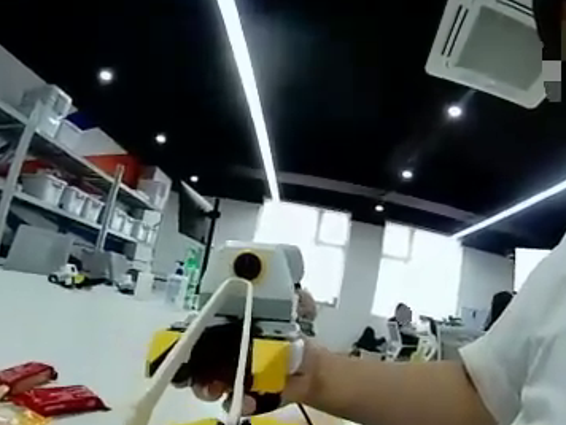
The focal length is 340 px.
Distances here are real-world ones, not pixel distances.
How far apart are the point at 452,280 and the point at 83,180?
229.72 inches

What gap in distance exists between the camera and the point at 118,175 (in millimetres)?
3338

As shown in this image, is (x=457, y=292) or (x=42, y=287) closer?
(x=42, y=287)

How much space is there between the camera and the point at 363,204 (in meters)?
5.633

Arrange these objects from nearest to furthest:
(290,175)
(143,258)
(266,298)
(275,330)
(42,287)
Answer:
(275,330) → (266,298) → (42,287) → (143,258) → (290,175)

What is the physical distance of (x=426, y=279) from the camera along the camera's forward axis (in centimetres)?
538.5

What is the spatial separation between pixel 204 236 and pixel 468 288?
5055 millimetres

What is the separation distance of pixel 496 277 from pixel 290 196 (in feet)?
13.688

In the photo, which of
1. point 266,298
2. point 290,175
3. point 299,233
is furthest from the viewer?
point 299,233

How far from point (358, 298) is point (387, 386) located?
523.1cm

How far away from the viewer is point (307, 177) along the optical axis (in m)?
5.098

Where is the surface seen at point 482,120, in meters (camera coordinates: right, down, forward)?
(1.975, -0.978, 2.808)

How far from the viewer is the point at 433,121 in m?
3.120

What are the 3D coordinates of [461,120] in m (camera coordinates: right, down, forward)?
(1.795, -0.977, 2.937)

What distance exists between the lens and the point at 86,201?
2.958 meters

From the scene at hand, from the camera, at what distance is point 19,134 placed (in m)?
2.096

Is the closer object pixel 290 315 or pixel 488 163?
pixel 290 315

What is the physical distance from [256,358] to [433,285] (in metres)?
5.927

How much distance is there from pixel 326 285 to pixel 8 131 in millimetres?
4813

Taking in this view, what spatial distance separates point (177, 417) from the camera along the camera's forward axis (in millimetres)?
258

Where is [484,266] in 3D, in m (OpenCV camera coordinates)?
(3.795, 0.813, 5.414)

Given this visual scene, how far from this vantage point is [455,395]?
0.963 feet
